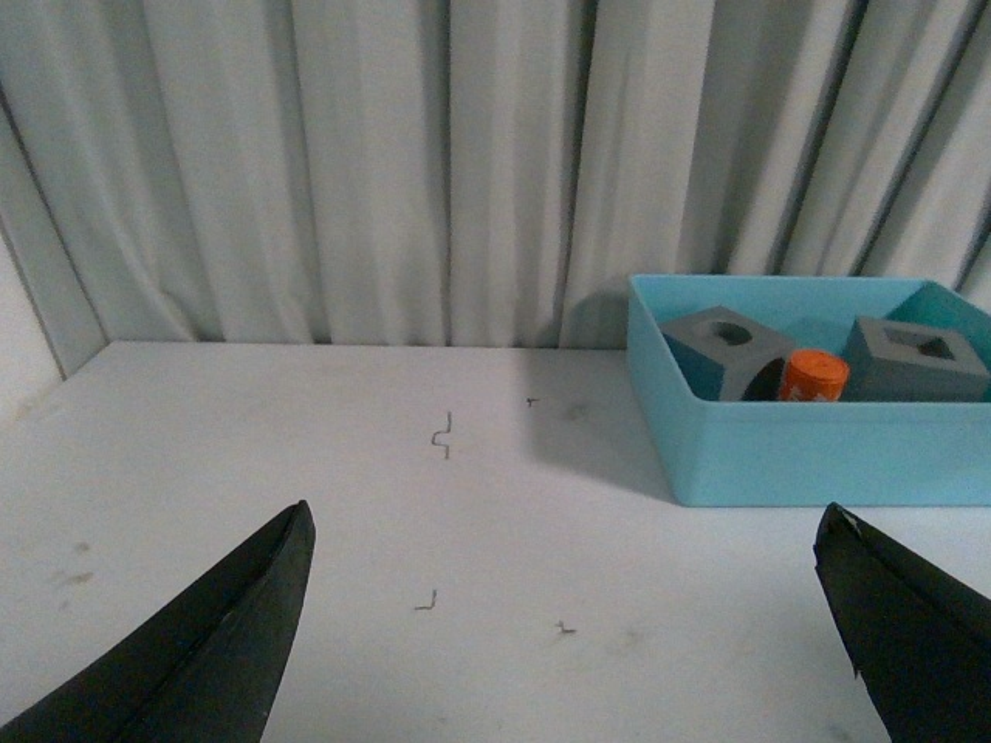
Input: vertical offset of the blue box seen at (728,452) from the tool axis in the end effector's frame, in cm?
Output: The TCP, moving up or down in the gripper frame to center on the blue box seen at (728,452), needs to go 19.8 centimeters down.
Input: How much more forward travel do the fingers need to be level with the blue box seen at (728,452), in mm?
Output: Estimated 281 millimeters.
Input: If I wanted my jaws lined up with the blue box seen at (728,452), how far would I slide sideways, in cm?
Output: Roughly 16.0 centimeters to the right for the blue box seen at (728,452).
